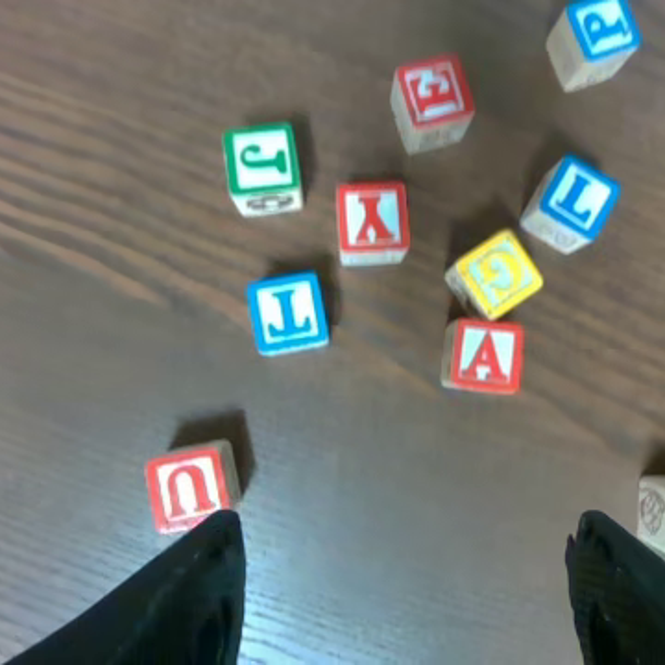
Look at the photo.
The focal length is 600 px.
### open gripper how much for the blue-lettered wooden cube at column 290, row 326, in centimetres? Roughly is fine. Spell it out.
Three centimetres

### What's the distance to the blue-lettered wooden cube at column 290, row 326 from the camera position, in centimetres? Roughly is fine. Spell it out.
Twenty-five centimetres

